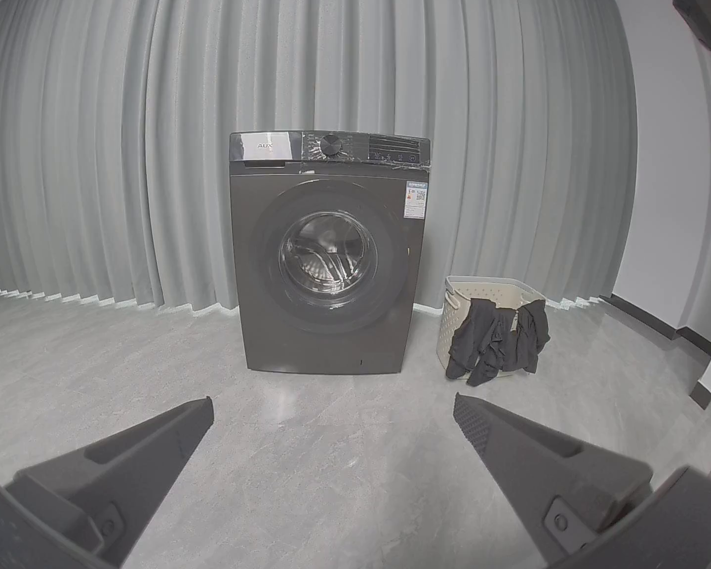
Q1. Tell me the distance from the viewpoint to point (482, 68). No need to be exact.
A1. 106 cm

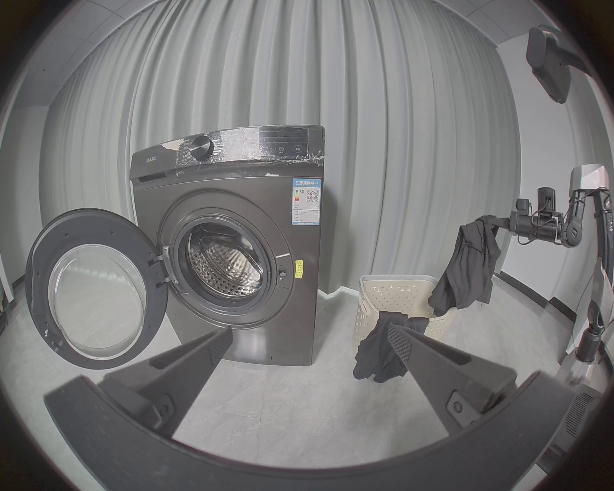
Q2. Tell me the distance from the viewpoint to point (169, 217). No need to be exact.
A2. 40 cm

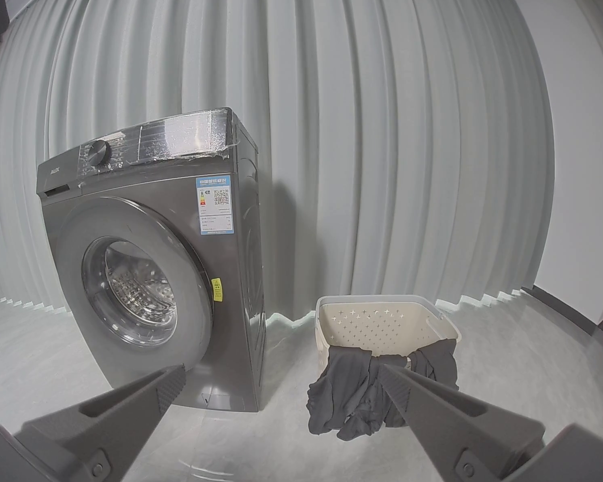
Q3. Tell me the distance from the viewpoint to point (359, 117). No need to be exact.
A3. 87 cm

